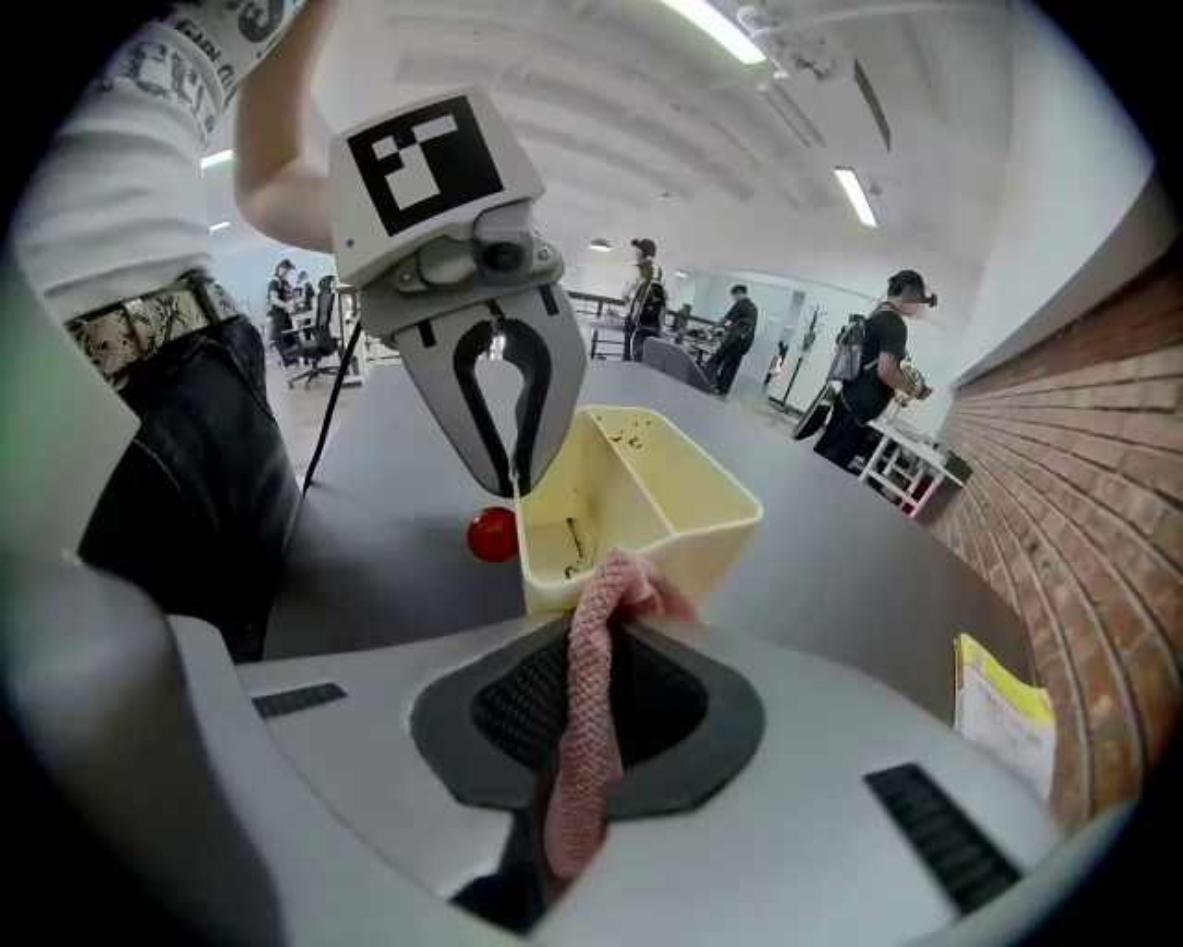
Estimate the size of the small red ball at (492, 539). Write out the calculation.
Real span ≈ 2.8 cm
Endpoints: (492, 507), (492, 561)
Span in pixels = 561 − 507 = 54 px
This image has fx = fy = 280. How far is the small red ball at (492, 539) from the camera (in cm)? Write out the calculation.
Depth = focal length × real span ÷ span in pixels = 280 × 2.8 ÷ 54 = 14.5 cm
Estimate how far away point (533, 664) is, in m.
0.065
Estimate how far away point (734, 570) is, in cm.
22.0
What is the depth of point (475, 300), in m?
0.117
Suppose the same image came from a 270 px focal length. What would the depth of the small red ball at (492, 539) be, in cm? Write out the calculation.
Depth = focal length × real span ÷ span in pixels = 270 × 2.8 ÷ 54 = 14.0 cm
